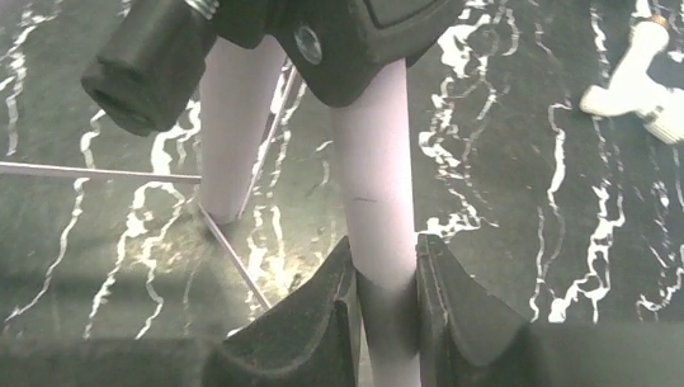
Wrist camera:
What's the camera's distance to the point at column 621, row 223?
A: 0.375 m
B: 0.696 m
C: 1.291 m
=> A: 0.375 m
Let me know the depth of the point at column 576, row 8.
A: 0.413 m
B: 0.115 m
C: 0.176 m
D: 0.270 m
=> A: 0.413 m
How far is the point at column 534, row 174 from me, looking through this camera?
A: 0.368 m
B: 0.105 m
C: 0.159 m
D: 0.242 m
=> A: 0.368 m
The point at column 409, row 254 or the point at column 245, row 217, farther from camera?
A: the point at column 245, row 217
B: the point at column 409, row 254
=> A: the point at column 245, row 217
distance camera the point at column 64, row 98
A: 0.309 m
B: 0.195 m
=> A: 0.309 m
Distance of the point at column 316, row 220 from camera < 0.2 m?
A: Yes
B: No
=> B: No
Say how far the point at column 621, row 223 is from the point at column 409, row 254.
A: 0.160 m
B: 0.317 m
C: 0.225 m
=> B: 0.317 m
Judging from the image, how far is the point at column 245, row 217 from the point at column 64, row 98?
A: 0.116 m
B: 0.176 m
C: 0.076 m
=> A: 0.116 m
